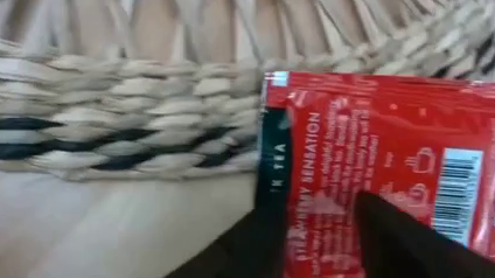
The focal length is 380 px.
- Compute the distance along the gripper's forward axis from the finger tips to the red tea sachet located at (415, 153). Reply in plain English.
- The forward distance from the fingertips along the tool axis to the red tea sachet located at (415, 153) is 0.011m.
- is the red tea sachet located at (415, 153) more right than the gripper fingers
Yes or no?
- Yes.
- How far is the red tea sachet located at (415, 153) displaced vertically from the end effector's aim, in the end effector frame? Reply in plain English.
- The tool-frame vertical offset from the gripper line to the red tea sachet located at (415, 153) comes out to 0.013m up.
